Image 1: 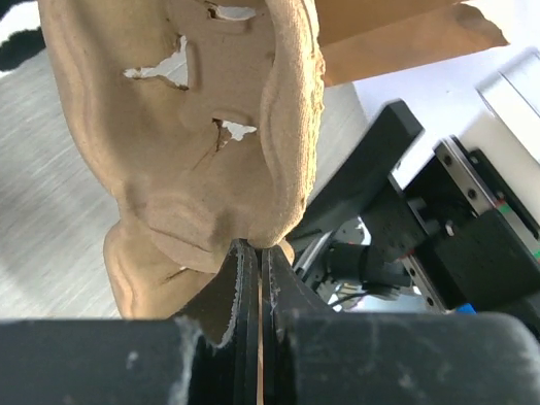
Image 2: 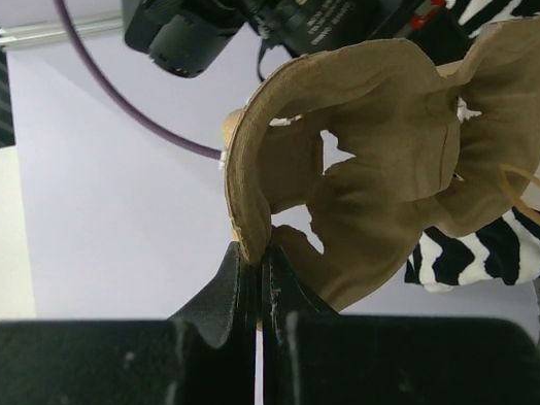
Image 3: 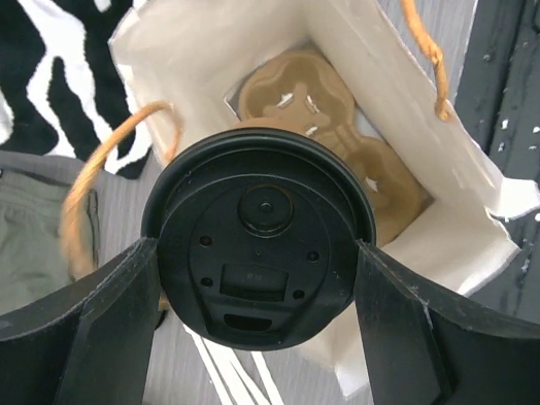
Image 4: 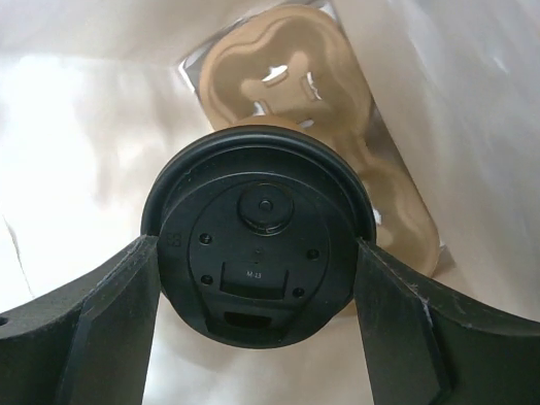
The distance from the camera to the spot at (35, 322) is 73 mm.
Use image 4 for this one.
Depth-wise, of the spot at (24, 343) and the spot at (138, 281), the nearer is the spot at (24, 343).
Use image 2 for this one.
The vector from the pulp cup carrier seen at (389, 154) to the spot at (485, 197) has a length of 58 mm.
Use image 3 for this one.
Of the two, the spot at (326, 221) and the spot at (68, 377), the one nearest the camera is the spot at (68, 377).
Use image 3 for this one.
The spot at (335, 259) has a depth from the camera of 140 mm.
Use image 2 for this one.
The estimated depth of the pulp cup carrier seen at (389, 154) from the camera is 160 mm.
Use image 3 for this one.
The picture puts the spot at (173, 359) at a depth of 554 mm.
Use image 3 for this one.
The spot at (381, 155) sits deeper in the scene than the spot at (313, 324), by 250 mm.
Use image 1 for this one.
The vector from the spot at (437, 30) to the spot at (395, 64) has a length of 85 mm.
